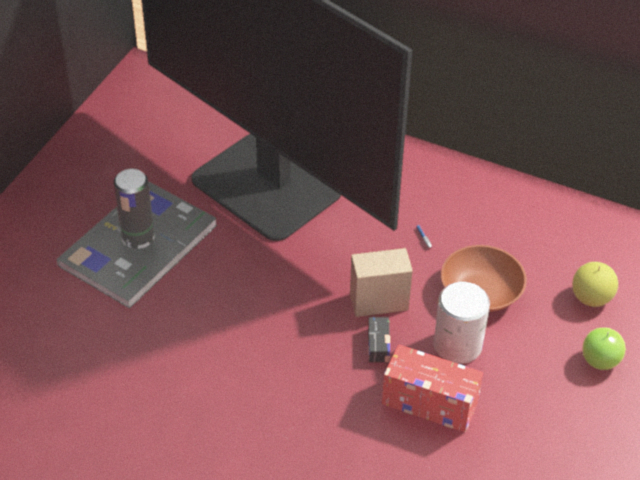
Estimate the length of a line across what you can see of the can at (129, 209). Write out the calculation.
True size: about 5.1 cm
Edges: (118, 211), (150, 206)
Apparent size = sqrt((150 - 118)^2 + (211 - 206)^2) = 32 px
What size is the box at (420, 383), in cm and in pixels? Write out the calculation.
True size: about 13.5 cm
Edges: (385, 372), (476, 403)
Apparent size = sqrt((476 - 385)^2 + (403 - 372)^2) = 96 px
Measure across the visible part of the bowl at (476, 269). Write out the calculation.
True size: about 12.7 cm
Edges: (450, 255), (520, 294)
Apparent size = sqrt((520 - 450)^2 + (294 - 255)^2) = 80 px
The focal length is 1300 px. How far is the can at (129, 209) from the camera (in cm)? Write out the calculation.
Depth = focal length * true size / apparent size = 1300 * 5.1 / 32 = 207.2 cm
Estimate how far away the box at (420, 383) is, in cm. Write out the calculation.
Depth = focal length * true size / apparent size = 1300 * 13.5 / 96 = 182.8 cm
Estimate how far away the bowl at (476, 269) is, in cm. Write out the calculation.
Depth = focal length * true size / apparent size = 1300 * 12.7 / 80 = 206.4 cm
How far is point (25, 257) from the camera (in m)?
2.10
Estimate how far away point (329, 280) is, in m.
2.07
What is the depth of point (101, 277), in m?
2.04
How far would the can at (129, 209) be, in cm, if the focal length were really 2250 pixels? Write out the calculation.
Depth = focal length * true size / apparent size = 2250 * 5.1 / 32 = 358.6 cm
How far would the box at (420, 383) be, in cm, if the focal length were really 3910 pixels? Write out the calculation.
Depth = focal length * true size / apparent size = 3910 * 13.5 / 96 = 549.8 cm
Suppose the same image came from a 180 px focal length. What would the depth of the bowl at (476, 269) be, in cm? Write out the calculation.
Depth = focal length * true size / apparent size = 180 * 12.7 / 80 = 28.6 cm
